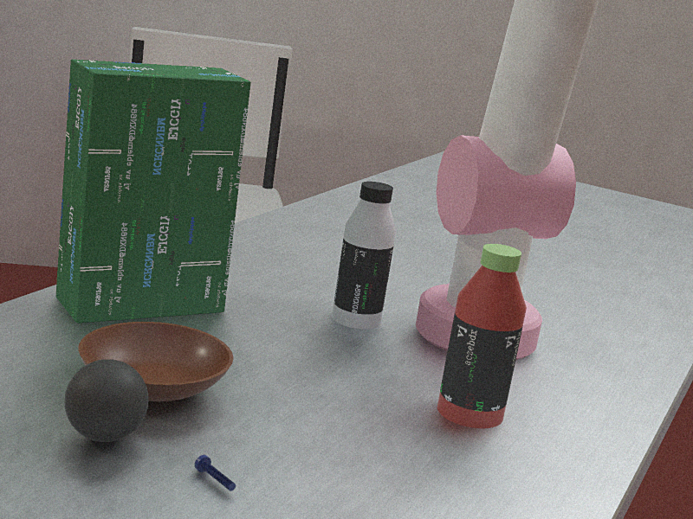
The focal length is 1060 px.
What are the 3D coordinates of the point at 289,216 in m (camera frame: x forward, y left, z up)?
(1.338, 0.072, 0.054)

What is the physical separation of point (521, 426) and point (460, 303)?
0.382 ft

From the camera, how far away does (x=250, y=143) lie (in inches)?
113.03

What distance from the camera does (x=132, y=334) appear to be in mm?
861

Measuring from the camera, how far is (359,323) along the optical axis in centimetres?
100.3

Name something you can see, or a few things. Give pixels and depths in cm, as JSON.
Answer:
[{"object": "bolt", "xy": [207, 467], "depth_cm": 70.4}, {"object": "bottle", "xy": [484, 342], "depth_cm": 81.4}, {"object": "box", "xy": [149, 189], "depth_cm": 91.2}]

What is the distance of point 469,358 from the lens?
0.822 metres

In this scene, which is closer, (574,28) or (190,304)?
(574,28)

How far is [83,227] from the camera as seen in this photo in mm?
893

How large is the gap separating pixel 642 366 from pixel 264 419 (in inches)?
16.16

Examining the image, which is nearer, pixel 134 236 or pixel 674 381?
pixel 134 236

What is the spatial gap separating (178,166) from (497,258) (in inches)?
11.66

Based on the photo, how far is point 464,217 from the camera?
3.102ft

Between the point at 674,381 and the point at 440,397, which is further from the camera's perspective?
the point at 674,381

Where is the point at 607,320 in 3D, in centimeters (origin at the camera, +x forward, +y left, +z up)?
(113.2, -28.0, -6.5)

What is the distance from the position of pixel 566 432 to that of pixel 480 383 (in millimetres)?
89

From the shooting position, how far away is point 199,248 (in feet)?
3.141

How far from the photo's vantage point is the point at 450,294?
100.4cm
